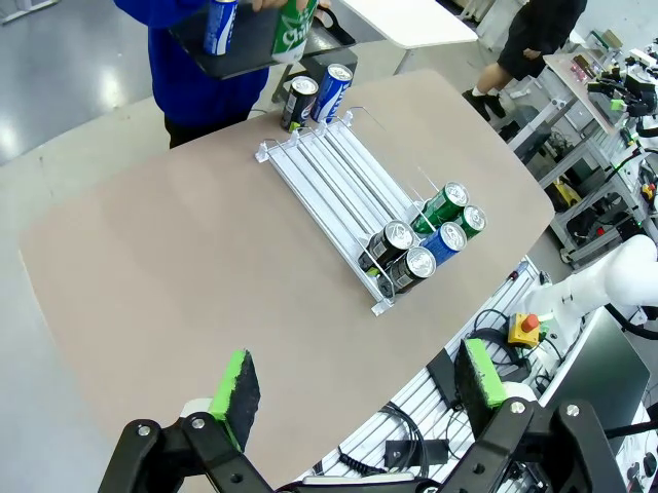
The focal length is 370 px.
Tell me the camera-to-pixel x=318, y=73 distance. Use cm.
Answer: 166.5 cm
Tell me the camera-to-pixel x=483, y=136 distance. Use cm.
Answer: 98.0 cm
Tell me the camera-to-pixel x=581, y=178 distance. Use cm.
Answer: 223.3 cm
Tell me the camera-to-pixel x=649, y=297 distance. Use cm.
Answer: 59.0 cm
